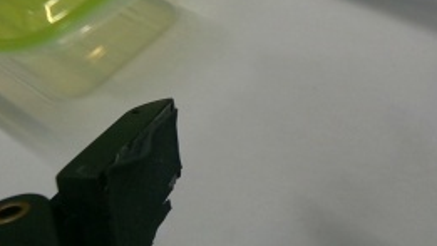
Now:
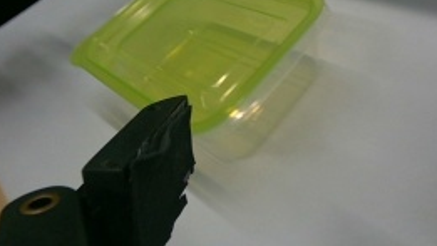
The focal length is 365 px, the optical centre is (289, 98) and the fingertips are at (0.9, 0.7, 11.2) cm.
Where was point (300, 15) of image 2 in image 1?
out of view
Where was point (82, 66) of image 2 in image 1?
out of view
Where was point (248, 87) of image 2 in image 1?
[78, 12]
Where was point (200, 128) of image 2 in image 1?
[7, 45]
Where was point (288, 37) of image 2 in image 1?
out of view
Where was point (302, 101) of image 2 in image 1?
[153, 44]
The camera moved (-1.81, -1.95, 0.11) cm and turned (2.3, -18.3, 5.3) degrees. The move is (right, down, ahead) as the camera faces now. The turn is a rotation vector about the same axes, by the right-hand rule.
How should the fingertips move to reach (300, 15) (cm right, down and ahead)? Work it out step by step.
Same point in image 1: out of view, so can't triangulate
Depth by eye ≈ 19.8 cm
Right of the camera = (x - centre x) × depth / focal length = (300 - 289) × 19.8 / 365 = 0.6 cm
Down from the camera = (y - centre y) × depth / focal length = (15 - 98) × 19.8 / 365 = -4.5 cm
Offset = (right, down, depth) - fingertips = (0.6, -4.5, 19.8) - (0.9, 0.7, 11.2) = (-0.3, -5.2, 8.6) cm
Between the fingers? no
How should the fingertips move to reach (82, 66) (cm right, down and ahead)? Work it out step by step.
Same point in image 1: out of view, so can't triangulate
Depth by eye ≈ 23.0 cm
Right of the camera = (x - centre x) × depth / focal length = (82 - 289) × 23.0 / 365 = -13.0 cm
Down from the camera = (y - centre y) × depth / focal length = (66 - 98) × 23.0 / 365 = -2.0 cm
Offset = (right, down, depth) - fingertips = (-13.0, -2.0, 23.0) - (0.9, 0.7, 11.2) = (-13.9, -2.7, 11.8) cm
Between the fingers? no
